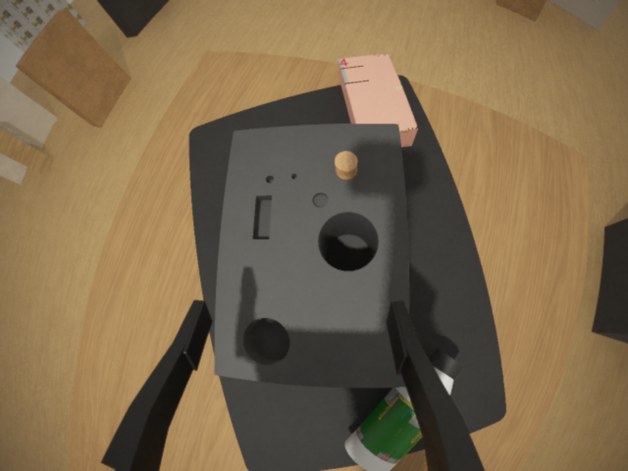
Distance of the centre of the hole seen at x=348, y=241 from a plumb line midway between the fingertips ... 5.0 centimeters
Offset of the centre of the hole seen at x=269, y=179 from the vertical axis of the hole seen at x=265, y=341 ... 11.0 centimeters
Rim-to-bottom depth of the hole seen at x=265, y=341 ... 1.7 centimeters
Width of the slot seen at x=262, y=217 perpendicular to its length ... 1.2 centimeters
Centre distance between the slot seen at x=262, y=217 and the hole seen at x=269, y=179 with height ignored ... 2.8 centimeters
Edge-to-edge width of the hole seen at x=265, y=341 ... 3.1 centimeters
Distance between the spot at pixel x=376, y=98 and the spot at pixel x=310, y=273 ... 17.7 centimeters
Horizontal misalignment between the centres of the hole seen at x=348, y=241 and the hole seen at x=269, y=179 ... 7.0 centimeters
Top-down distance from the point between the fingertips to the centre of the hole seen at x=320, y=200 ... 7.2 centimeters
